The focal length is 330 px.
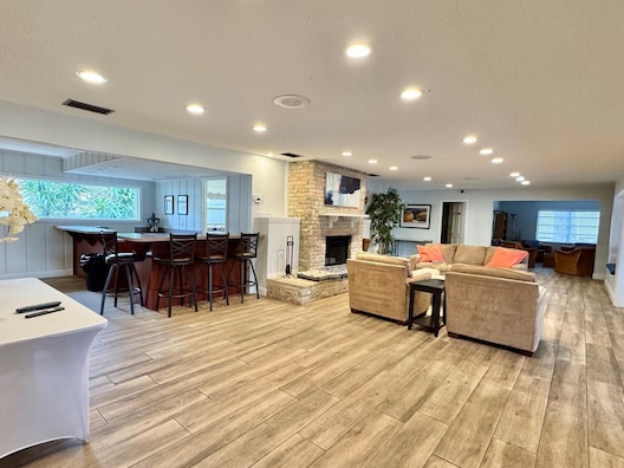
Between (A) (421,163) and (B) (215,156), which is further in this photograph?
(A) (421,163)

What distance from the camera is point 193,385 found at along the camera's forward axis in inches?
101

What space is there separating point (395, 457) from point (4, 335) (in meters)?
2.09

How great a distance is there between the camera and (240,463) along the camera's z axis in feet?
5.87

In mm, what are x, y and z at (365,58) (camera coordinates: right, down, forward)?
(323, -1077, 2095)

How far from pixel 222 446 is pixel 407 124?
326 centimetres

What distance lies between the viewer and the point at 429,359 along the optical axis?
3.31 m

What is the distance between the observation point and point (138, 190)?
7.91 meters

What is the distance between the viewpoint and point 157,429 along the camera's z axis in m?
2.02

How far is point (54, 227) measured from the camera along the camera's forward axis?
6.27 m

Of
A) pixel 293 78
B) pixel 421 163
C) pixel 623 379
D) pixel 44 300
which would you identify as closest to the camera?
pixel 44 300

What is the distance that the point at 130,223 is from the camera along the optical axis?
772cm

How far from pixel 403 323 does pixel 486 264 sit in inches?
130

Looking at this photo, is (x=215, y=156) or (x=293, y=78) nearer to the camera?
(x=293, y=78)

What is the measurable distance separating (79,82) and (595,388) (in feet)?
15.8

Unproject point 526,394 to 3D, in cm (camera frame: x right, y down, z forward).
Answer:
(169, 127, 274)

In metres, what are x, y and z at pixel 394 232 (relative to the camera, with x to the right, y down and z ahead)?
(2.85, -0.06, 11.95)

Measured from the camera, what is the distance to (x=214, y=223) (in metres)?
7.03

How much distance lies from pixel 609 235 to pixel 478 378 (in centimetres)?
810

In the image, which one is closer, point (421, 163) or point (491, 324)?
point (491, 324)

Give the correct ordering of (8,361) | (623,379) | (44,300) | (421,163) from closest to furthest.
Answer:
(8,361) < (44,300) < (623,379) < (421,163)

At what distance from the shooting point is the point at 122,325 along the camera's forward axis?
3.81 m

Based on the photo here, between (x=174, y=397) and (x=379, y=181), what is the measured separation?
27.0 ft
